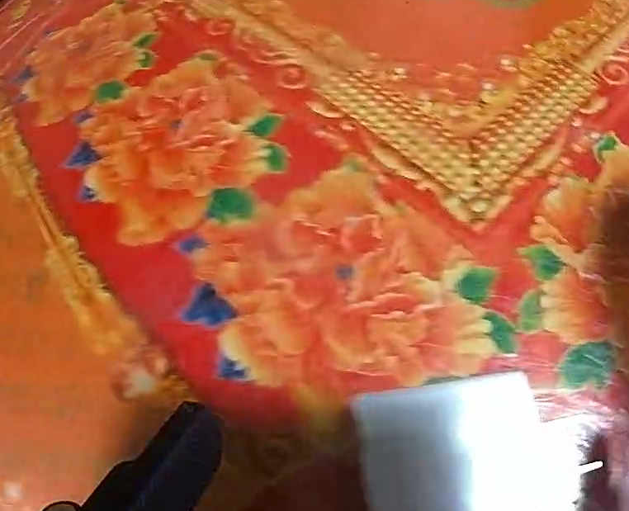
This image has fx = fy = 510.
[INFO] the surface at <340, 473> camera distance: 13.3 centimetres
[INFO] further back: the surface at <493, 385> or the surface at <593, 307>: The surface at <593, 307>
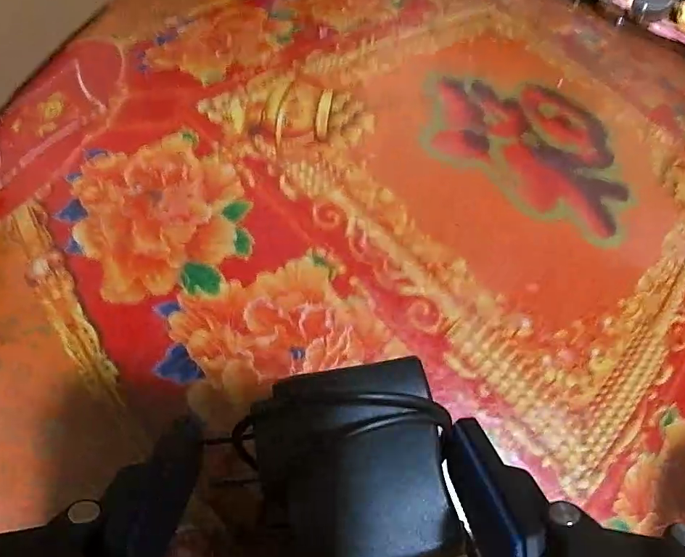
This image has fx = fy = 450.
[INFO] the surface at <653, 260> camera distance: 20.3 centimetres
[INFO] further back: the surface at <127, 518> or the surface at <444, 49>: The surface at <444, 49>
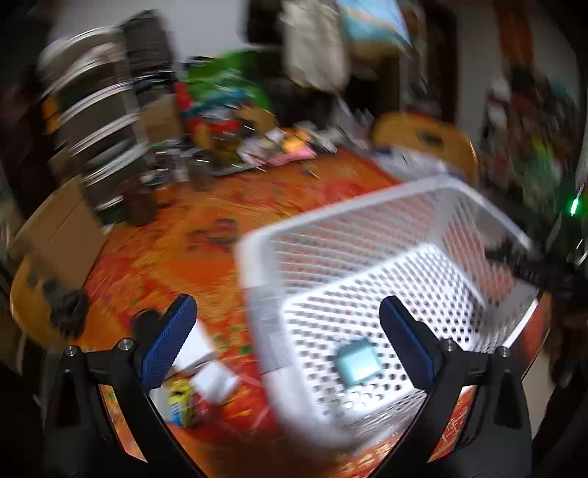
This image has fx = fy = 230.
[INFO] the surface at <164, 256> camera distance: 40.9 centimetres
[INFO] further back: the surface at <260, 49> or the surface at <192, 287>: The surface at <260, 49>
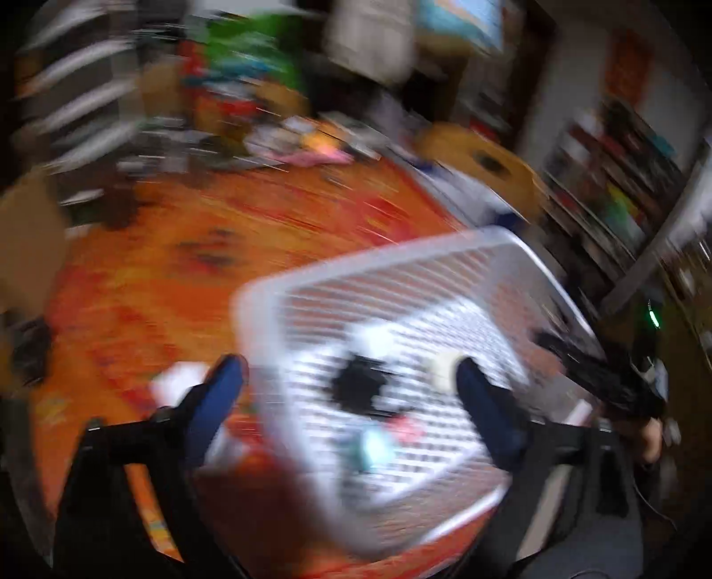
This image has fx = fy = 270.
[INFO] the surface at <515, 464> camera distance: 5.1 centimetres
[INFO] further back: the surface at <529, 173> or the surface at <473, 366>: The surface at <529, 173>
